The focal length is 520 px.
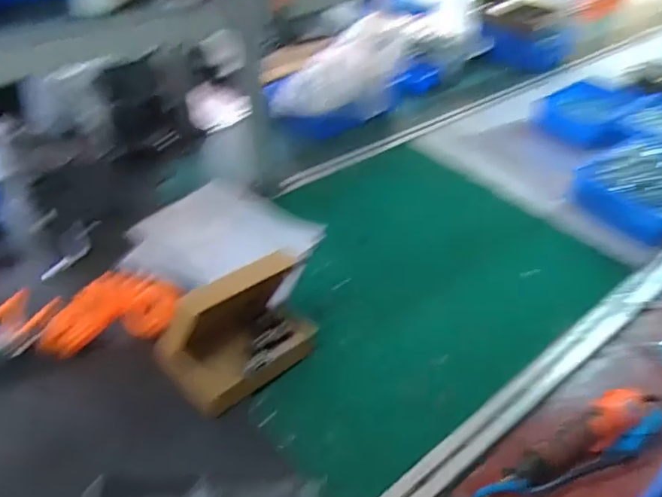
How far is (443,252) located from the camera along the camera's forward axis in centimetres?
113.3

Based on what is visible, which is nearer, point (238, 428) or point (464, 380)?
point (238, 428)

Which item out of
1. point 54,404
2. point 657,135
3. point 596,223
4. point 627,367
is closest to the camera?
point 54,404

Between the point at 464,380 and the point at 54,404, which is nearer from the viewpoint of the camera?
the point at 54,404

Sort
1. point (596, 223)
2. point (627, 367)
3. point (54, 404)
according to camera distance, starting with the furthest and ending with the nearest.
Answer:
1. point (596, 223)
2. point (627, 367)
3. point (54, 404)

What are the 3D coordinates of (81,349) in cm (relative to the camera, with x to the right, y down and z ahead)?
(-35.0, 14.1, 75.8)

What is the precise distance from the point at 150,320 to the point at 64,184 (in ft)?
1.198

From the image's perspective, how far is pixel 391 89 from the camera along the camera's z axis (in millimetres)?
1304

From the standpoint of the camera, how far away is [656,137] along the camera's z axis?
112.4 centimetres

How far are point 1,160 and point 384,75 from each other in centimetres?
84.4

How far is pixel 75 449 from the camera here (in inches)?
25.68

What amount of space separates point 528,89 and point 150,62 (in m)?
0.980

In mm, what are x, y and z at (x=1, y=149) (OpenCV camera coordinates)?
(-632, -191, 1026)

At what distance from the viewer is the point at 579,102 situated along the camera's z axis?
1.284 metres

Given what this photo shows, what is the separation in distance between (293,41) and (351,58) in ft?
1.754

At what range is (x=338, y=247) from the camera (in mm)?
1105

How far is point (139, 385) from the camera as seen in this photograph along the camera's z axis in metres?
0.709

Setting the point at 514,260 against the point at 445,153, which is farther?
the point at 445,153

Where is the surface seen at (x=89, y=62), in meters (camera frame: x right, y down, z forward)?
(-0.518, -0.399, 1.135)

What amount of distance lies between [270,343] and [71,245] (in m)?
0.440

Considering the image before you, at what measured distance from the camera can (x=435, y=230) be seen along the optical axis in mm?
1137

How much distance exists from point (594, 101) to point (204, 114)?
97.4 centimetres

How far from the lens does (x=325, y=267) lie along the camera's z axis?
92.9 centimetres
